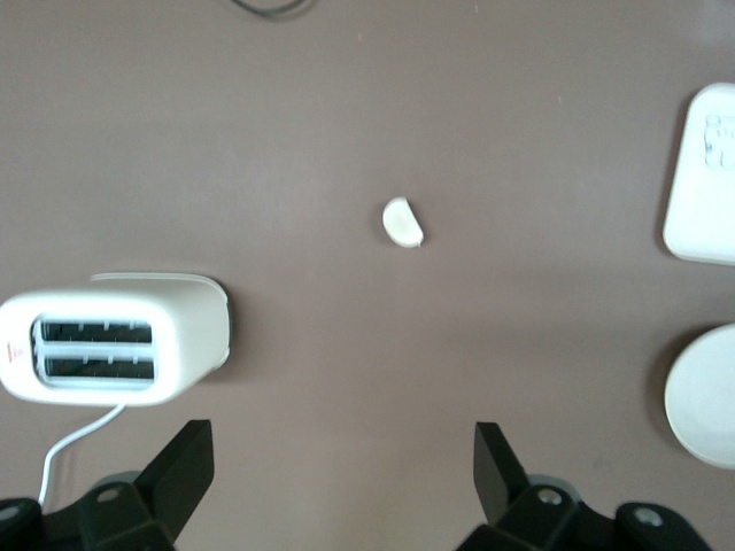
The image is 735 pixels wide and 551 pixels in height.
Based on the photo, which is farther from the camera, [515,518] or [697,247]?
[697,247]

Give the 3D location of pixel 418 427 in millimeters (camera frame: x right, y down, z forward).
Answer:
(69, 213, 642)

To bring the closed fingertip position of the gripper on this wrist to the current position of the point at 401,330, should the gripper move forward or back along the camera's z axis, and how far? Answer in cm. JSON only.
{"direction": "forward", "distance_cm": 46.2}

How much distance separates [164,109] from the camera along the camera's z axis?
0.606m

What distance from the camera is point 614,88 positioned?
0.573 metres

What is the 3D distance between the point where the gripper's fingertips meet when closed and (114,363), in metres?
0.465

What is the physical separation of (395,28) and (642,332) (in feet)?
1.735

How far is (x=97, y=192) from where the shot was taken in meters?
0.625

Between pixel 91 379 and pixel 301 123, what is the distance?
408mm

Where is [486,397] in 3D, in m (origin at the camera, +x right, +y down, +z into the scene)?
(0.164, 0.167, 0.631)

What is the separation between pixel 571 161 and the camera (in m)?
0.587

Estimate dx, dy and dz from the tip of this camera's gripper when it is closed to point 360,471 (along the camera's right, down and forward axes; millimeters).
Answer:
(-6, 219, 491)

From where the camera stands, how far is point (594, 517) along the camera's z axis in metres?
0.106

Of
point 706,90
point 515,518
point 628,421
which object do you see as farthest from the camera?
point 628,421

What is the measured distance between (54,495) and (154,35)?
70.2 centimetres

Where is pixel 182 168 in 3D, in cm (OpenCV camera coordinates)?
(-26.2, -15.6, 61.5)

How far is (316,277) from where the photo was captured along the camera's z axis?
0.624 metres

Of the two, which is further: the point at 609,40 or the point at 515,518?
the point at 609,40

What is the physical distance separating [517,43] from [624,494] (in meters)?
0.646

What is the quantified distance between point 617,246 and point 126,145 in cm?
68.7

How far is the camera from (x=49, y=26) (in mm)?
601

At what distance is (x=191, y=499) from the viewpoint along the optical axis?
133 mm

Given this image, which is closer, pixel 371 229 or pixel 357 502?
pixel 371 229

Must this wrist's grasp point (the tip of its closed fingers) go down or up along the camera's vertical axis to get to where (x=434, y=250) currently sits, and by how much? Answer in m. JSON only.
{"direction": "up", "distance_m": 0.103}

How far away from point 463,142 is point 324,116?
0.621ft

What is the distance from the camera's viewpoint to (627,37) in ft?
1.852

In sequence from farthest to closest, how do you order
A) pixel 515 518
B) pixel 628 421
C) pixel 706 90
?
pixel 628 421, pixel 706 90, pixel 515 518
